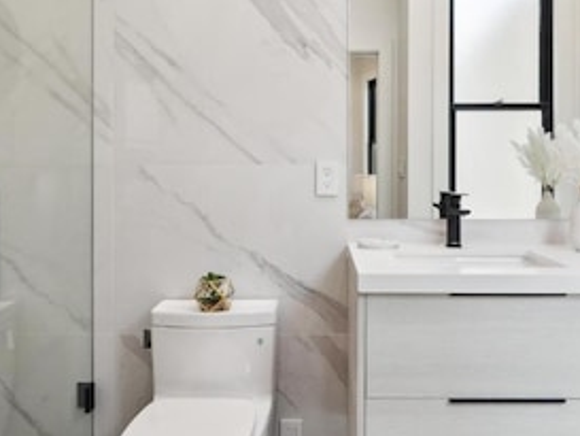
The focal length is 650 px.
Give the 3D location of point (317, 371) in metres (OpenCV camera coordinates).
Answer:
(0.10, 0.51, 2.22)

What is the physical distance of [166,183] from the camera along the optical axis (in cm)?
220

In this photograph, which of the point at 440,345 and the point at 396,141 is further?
the point at 396,141

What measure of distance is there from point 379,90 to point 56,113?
3.34 feet

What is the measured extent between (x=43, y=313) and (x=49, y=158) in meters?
0.43

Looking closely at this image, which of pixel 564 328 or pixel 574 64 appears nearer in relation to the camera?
pixel 564 328

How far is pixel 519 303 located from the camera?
1.63 metres

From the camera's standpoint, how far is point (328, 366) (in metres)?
2.22

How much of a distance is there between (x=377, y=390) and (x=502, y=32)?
125cm

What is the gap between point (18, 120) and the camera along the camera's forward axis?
1.65 metres

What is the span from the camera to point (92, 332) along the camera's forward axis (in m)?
2.24

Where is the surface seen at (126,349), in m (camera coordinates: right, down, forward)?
(-0.54, 0.44, 2.24)

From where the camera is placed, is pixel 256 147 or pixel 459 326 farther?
pixel 256 147

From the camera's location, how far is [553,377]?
1634 mm

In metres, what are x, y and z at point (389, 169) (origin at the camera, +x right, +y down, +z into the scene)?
(0.34, -0.17, 2.18)

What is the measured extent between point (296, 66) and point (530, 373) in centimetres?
119

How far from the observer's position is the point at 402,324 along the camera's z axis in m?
1.66

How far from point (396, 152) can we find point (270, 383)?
854 mm

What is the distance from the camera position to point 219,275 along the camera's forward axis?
218cm

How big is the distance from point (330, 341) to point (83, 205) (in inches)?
36.4

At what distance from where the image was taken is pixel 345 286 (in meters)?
2.20
